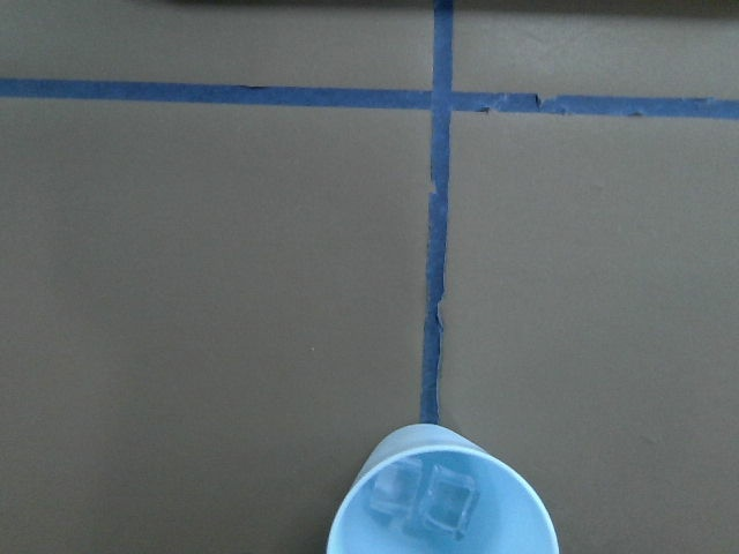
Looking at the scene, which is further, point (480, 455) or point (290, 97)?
point (290, 97)

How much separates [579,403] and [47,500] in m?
0.27

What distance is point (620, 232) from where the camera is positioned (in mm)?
264

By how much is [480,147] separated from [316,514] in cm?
19.8

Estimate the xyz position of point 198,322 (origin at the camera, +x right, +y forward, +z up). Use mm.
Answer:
(-86, 265, -24)

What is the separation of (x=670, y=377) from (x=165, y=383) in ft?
0.81

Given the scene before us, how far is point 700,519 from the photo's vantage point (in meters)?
0.26

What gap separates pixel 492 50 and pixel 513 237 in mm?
96

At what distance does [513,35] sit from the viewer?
0.27 m

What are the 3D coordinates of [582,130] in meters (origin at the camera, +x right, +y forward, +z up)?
(0.106, 0.267, 0.072)

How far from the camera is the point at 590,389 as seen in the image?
0.26 meters

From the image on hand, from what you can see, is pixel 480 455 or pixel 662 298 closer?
pixel 480 455

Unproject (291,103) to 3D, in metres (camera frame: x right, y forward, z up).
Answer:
(-0.040, 0.271, 0.087)

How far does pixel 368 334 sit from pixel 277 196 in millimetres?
83

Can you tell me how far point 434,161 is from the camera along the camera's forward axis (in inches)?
10.54

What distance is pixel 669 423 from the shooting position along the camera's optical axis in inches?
10.16

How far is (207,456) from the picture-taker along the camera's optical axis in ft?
0.86

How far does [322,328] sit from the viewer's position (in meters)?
0.26

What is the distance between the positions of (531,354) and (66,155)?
0.25 meters

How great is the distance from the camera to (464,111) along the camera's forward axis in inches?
10.58
